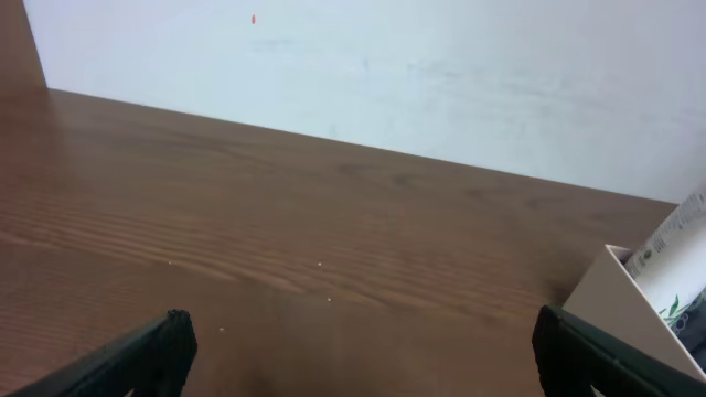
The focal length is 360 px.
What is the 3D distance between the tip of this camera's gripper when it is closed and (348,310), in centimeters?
22.7

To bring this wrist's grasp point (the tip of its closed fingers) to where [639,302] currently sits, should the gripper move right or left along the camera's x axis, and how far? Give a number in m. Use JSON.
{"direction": "right", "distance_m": 0.197}

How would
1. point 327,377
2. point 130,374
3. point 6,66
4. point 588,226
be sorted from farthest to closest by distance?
point 6,66, point 588,226, point 327,377, point 130,374

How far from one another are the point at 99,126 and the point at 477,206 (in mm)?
566

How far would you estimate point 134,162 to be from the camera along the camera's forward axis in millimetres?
458

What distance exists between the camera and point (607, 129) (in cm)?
57.5

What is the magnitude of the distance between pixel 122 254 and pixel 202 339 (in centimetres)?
12.6

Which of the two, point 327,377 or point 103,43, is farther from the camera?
point 103,43

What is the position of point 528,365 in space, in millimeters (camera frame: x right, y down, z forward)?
(143, 138, 294)

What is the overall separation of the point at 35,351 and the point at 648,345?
40.5cm

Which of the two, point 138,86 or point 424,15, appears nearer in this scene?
point 424,15

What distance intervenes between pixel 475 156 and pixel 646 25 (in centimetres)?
28.9

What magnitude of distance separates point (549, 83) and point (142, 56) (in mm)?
652

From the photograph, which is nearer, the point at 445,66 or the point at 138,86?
the point at 445,66

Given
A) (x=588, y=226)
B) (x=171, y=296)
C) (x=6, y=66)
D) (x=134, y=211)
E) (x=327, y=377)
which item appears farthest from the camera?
(x=6, y=66)

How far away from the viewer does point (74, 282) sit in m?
0.289

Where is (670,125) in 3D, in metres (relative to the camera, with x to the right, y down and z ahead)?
(0.500, -0.118, 0.564)

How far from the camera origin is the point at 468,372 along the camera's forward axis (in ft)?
0.917

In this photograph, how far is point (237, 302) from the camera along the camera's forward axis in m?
0.300

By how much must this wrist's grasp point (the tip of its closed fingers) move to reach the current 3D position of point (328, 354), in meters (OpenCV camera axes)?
(-0.020, 0.085, 0.178)

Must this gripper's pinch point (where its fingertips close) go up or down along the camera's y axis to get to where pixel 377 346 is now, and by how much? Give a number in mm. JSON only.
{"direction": "down", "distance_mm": 85}

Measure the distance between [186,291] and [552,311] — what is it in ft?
0.955

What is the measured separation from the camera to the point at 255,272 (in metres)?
0.333

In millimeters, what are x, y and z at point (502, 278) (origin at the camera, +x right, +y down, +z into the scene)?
(158, 85, 384)

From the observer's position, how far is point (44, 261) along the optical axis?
0.991ft

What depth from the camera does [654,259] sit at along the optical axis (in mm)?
260

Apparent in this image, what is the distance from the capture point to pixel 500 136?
597 mm
